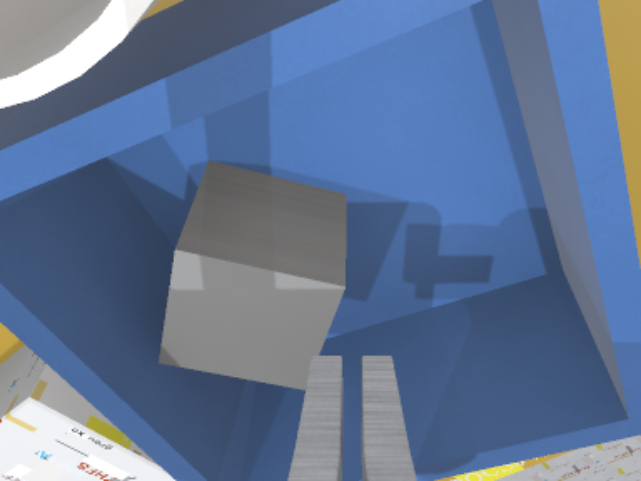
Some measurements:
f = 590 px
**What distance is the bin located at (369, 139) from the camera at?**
Around 15.4 centimeters.

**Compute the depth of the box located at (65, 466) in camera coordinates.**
Approximately 18.5 centimeters.

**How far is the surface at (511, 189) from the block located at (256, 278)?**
About 7.7 centimeters apart.

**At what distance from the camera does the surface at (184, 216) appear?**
Maybe 17.1 centimeters.

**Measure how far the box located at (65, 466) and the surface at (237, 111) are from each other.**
12.3 centimeters or so.

